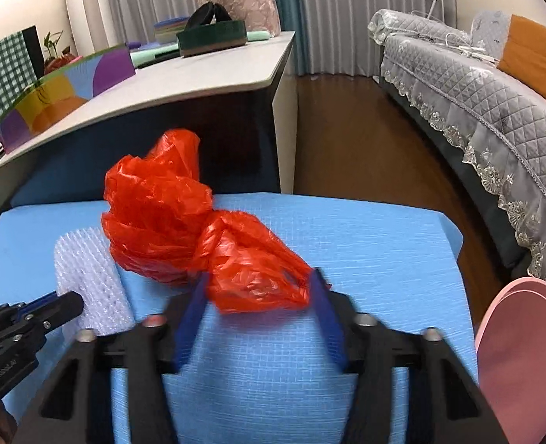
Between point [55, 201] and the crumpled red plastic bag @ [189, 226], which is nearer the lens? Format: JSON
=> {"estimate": "crumpled red plastic bag @ [189, 226]"}
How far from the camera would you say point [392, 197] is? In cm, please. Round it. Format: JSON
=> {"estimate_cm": 64}
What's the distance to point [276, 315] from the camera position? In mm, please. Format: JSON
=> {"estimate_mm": 134}
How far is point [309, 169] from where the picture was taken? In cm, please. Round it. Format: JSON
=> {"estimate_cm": 75}
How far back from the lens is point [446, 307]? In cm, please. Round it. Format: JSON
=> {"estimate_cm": 12}
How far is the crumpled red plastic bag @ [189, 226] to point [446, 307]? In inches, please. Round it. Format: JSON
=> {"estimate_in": 7}
